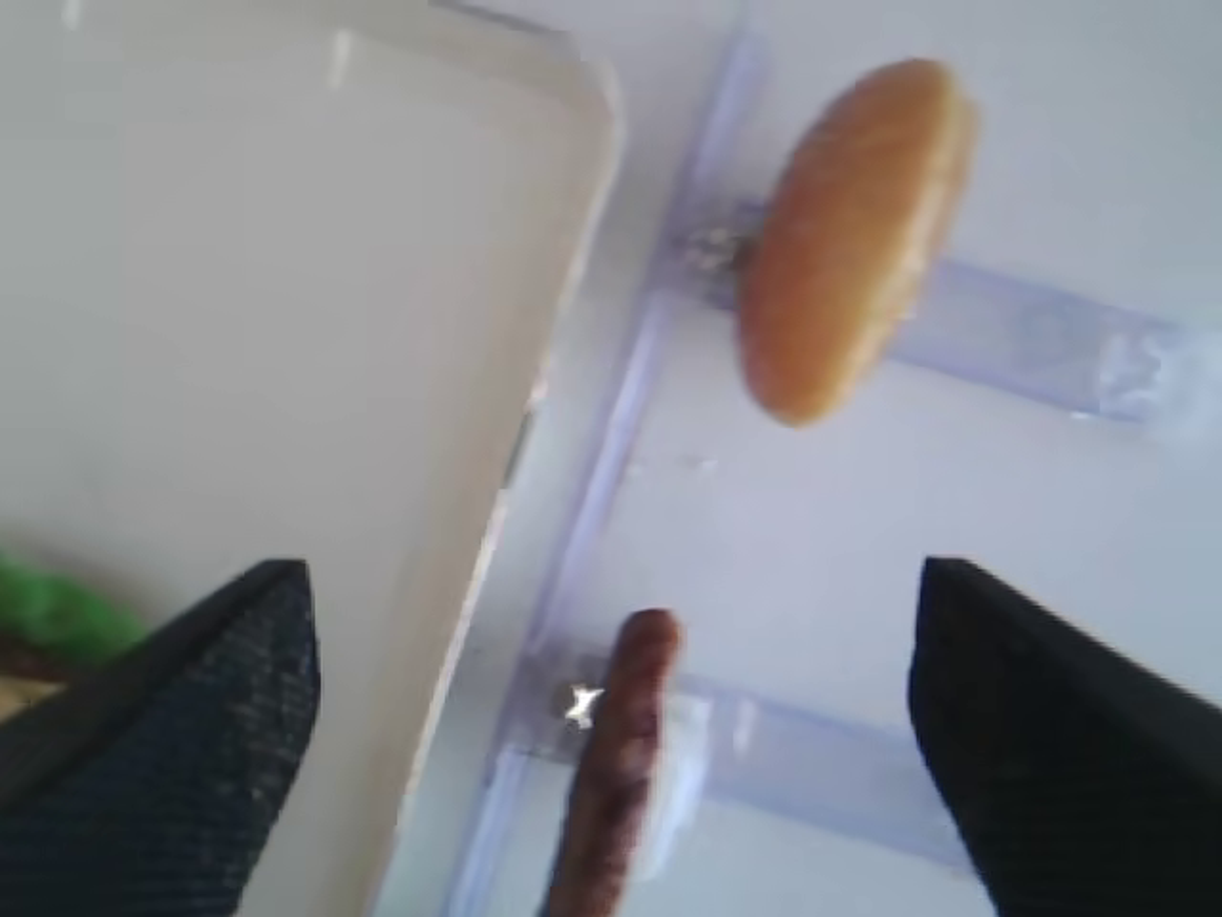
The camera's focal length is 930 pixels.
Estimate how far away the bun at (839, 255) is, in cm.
21.3
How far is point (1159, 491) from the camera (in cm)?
29.4
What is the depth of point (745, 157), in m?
0.29
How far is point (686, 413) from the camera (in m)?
0.29
